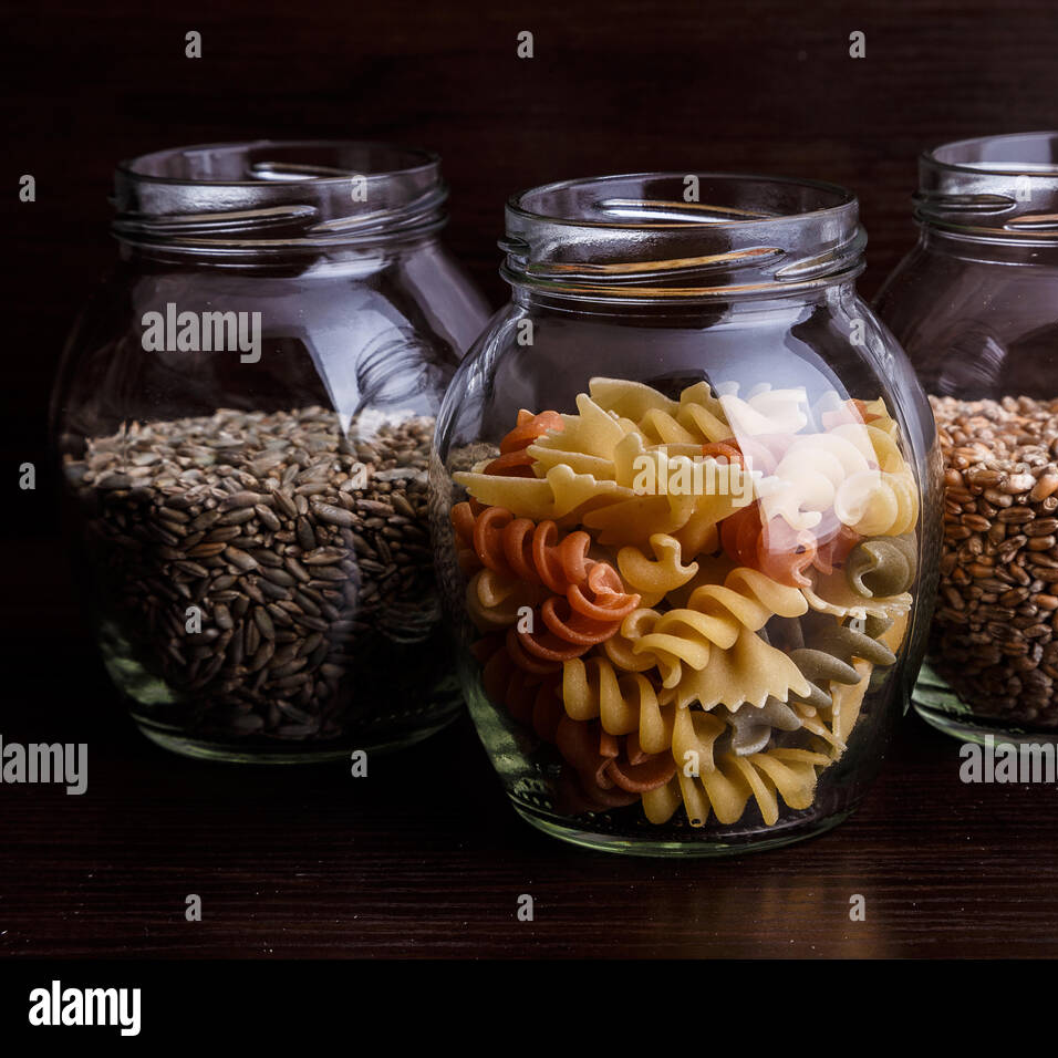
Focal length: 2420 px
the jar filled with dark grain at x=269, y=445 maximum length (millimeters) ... 125
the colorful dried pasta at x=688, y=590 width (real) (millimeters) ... 87
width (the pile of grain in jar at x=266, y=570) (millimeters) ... 87
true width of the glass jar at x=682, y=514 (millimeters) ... 92
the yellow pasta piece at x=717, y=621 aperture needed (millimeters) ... 12
